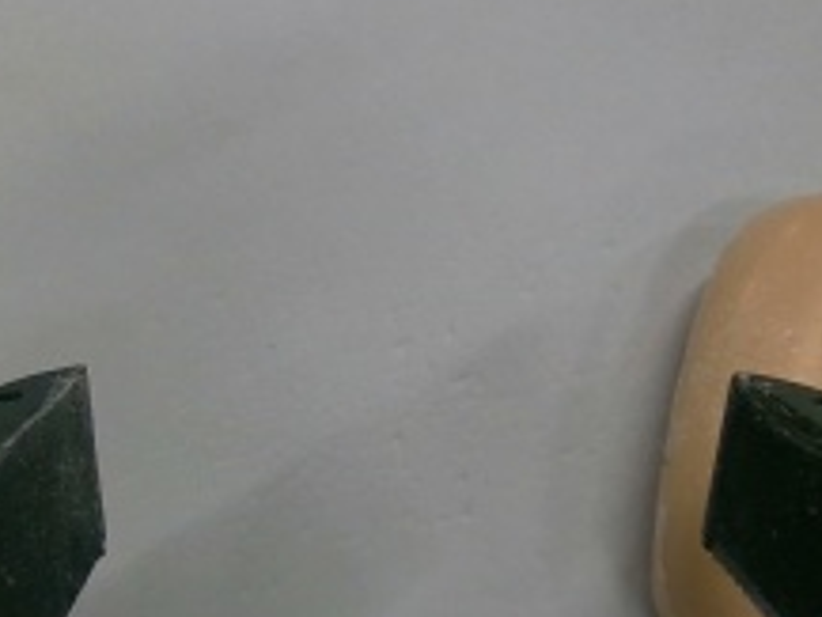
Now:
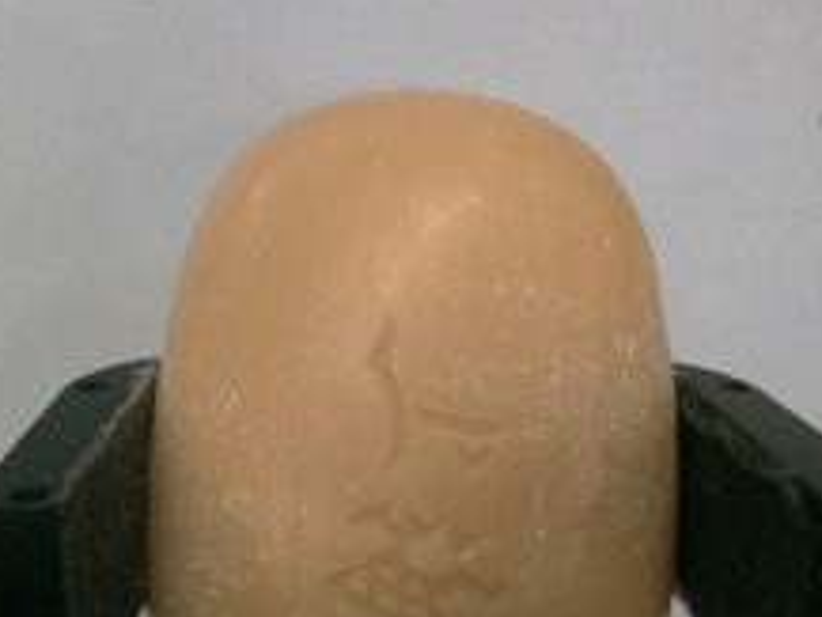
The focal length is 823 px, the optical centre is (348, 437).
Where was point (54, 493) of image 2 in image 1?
on the gripper
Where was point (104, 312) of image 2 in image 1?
[581, 26]
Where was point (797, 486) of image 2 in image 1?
on the gripper
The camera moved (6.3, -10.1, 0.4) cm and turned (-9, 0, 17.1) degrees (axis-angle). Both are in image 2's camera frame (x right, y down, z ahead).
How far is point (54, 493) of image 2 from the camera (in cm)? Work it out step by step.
Same point in image 1: it moves with the camera, so can't triangulate
Depth ~ 7.4 cm
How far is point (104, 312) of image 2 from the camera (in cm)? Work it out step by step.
Same point in image 1: (581, 26)
Lens distortion: small
Corrected for the turn = (581, 26) rotated by (9, 0, -17.1) degrees = (440, -208)
Disparity in y = -208 - 312 = -520 px
Pixels from centre = -208 - 437 = -645 px
Depth = (focal length * move down - pixels from centre * move ahead) / disparity = (823 * (-10.1) - (-645) * 0.4) / (-520) = (-8312.3 - (-258)) / (-520) = -8054.3 / (-520) = 15.5 cm
